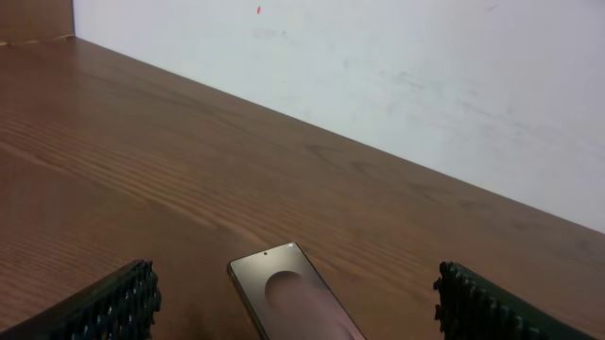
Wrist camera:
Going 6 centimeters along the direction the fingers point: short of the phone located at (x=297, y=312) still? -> yes
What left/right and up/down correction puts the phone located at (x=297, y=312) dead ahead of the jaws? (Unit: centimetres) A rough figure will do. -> 1 centimeter left, then 15 centimeters down
